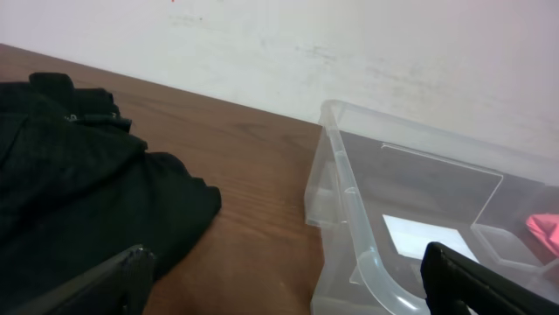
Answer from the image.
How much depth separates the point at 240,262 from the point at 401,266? Approximately 45 mm.
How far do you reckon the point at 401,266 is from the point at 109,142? About 340 mm, straight-line.
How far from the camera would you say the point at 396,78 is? That's 579 mm.
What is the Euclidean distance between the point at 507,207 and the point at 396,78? Straight line: 302 mm.
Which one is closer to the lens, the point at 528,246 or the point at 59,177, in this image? The point at 59,177 is closer to the camera.
